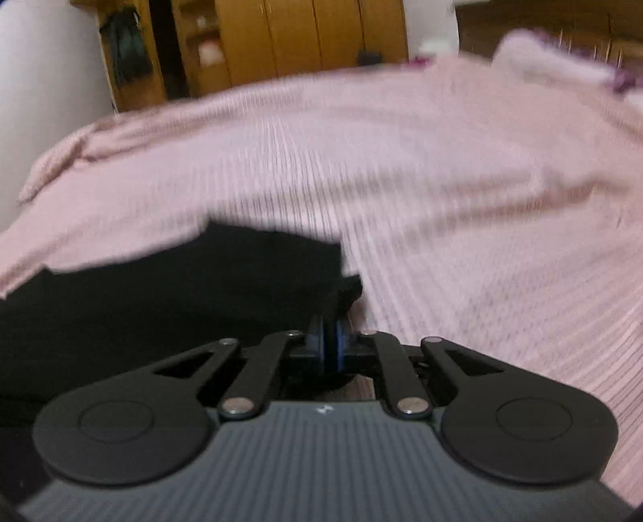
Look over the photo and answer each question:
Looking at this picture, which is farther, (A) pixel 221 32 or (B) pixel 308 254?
(A) pixel 221 32

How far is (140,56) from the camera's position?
1.93 m

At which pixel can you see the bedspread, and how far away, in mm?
[462, 201], 245 mm

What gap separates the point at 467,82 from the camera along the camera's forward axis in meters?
0.78

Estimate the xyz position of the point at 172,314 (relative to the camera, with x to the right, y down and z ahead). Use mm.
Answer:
(-101, 42, 173)

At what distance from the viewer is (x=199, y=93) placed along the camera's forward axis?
2430mm

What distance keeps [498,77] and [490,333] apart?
98.2cm

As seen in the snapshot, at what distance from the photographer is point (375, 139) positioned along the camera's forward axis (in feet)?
1.29

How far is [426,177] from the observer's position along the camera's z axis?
273 mm

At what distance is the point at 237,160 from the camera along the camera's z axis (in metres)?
0.41

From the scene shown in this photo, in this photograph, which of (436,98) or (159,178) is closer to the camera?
(159,178)

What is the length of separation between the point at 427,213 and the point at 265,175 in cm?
19.5

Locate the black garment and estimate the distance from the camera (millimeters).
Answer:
[181, 289], 191 millimeters

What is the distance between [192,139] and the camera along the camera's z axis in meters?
0.61

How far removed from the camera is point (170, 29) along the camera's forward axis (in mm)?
2154

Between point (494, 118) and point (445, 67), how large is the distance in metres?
0.71

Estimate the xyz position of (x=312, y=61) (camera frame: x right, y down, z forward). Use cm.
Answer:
(-12.7, -165.7, 223.6)

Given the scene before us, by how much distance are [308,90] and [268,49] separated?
1.86 metres

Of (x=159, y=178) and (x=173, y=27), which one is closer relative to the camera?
(x=159, y=178)
